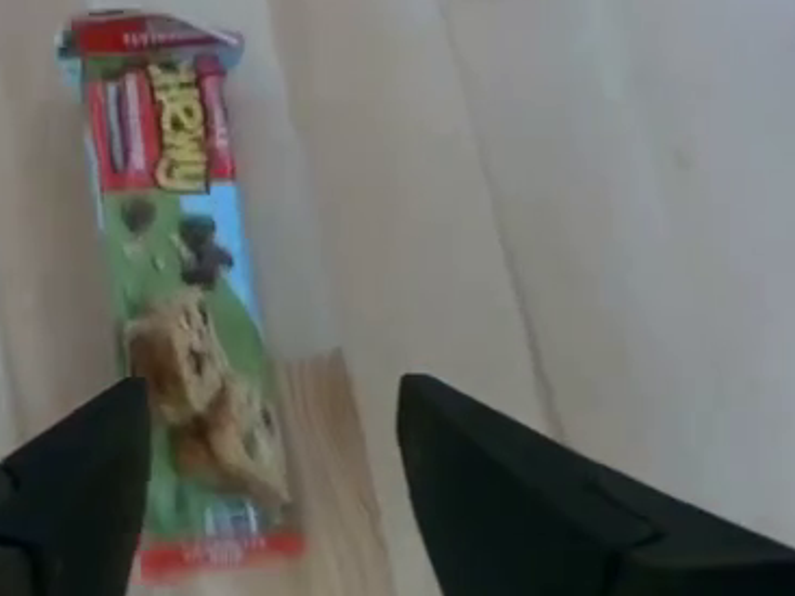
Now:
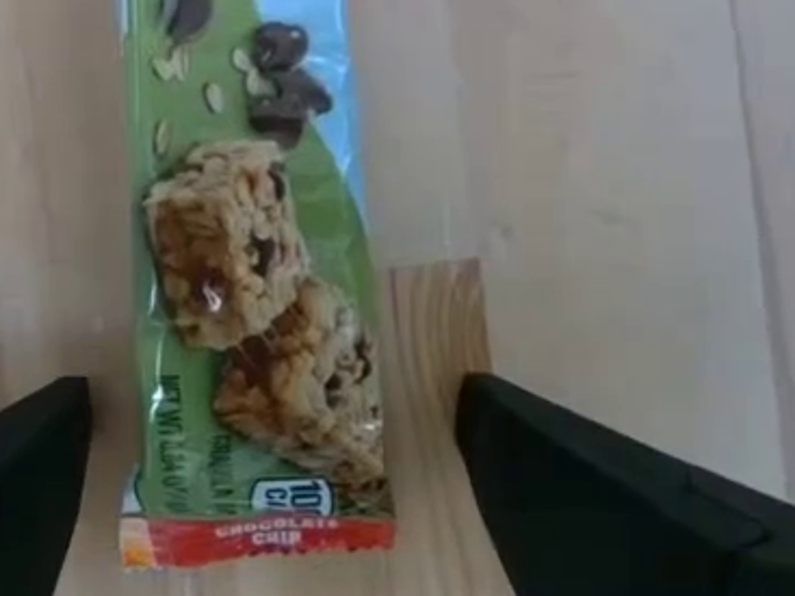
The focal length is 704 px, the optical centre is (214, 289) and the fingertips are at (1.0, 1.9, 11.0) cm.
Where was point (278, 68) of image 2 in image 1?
[198, 243]
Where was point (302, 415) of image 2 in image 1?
[232, 465]
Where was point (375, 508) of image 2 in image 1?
[288, 524]
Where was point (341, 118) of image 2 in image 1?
[240, 268]
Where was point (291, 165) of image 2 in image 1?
[210, 302]
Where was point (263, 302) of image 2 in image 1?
[200, 391]
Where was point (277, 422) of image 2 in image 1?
[216, 471]
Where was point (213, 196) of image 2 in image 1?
[164, 326]
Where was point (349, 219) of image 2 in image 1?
[251, 333]
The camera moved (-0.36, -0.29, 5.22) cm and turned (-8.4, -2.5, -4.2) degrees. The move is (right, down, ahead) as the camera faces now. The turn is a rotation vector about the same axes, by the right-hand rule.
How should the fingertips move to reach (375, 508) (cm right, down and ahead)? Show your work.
Match in image 1: (288, 524)
Lens distortion: small
With the camera's turn undone = (288, 524) rotated by (8.4, 2.5, 4.2) degrees = (303, 420)
Disparity in y = 420 - 508 = -88 px
Pixels from centre = 420 - 289 = 131 px
Depth = (focal length * move down - pixels from centre * move ahead) / disparity = (704 * (-0.29) - 131 * 5.22) / (-88) = (-204.16 - 683.82) / (-88) = -887.98 / (-88) = 10.1 cm
Right of the camera = (x - centre x) * depth / focal length = (375 - 214) * 10.1 / 704 = 2.3 cm
Down from the camera = (y - centre y) * depth / focal length = (508 - 289) * 10.1 / 704 = 3.1 cm
Offset = (right, down, depth) - fingertips = (2.3, 3.1, 10.1) - (1.0, 1.9, 11.0) = (1.3, 1.2, -0.9) cm
If I closed now, would that point be between the fingertips? yes
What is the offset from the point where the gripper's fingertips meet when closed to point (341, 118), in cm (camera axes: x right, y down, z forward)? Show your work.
Match in image 1: (240, 268)
Lens distortion: small
With the camera's turn undone = (240, 268) rotated by (8.4, 2.5, 4.2) degrees = (277, 167)
Disparity in x = 277 - 341 = -64 px
Pixels from centre = 277 - 214 = 63 px
Depth = (focal length * move right - pixels from centre * move ahead) / disparity = (704 * (-0.36) - 63 * 5.22) / (-64) = (-253.44 - 328.86) / (-64) = -582.3 / (-64) = 9.1 cm
Right of the camera = (x - centre x) * depth / focal length = (341 - 214) * 9.1 / 704 = 1.6 cm
Down from the camera = (y - centre y) * depth / focal length = (118 - 289) * 9.1 / 704 = -2.2 cm
Offset = (right, down, depth) - fingertips = (1.6, -2.2, 9.1) - (1.0, 1.9, 11.0) = (0.6, -4.1, -1.9) cm
If I closed now, would that point be between the fingertips? no
